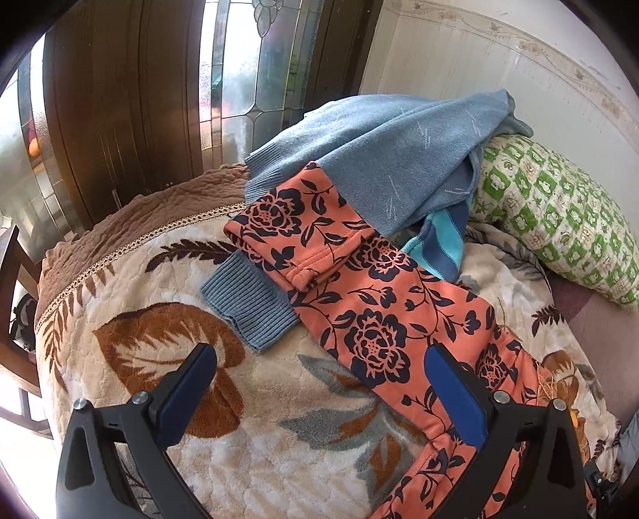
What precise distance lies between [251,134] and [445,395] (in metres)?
0.821

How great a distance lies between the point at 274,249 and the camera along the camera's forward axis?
0.735 ft

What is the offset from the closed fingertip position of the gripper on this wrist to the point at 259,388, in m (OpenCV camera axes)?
(-0.045, 0.052, 0.038)

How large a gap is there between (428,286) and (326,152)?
0.213 m

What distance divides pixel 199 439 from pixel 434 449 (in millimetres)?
192

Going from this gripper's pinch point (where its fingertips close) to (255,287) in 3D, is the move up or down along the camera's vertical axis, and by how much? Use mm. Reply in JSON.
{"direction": "up", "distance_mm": 23}

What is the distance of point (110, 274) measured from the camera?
19.6 cm

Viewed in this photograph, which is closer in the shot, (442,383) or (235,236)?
(442,383)

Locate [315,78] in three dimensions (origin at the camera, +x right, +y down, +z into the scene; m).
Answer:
(-0.011, -0.653, 0.624)

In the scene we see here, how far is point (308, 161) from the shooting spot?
0.981 feet

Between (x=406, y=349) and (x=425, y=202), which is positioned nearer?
(x=406, y=349)

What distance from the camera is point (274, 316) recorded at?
0.213m

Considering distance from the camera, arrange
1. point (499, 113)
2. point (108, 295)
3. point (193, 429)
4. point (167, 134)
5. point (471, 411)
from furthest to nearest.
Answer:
point (167, 134)
point (499, 113)
point (108, 295)
point (193, 429)
point (471, 411)

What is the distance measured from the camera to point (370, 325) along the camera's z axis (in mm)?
229

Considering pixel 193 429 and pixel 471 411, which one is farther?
pixel 193 429

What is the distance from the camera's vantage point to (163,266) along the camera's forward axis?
21.5 centimetres

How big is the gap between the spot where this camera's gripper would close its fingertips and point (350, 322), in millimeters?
101

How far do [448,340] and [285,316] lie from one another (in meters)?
0.168

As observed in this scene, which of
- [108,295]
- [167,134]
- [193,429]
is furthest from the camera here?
[167,134]

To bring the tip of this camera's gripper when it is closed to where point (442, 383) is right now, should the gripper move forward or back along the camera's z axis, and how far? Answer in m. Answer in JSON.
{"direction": "back", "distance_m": 0.041}

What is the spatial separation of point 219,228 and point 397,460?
0.971 feet

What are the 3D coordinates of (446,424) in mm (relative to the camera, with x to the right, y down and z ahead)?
(116, 135, 169)

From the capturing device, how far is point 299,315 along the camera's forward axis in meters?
0.214

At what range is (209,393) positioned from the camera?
15.5 centimetres

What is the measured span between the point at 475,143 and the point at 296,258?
29.1 cm

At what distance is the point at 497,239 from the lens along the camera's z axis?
0.325 meters

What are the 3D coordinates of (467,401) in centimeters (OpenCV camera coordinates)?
(5.3, 4.5, 6.7)
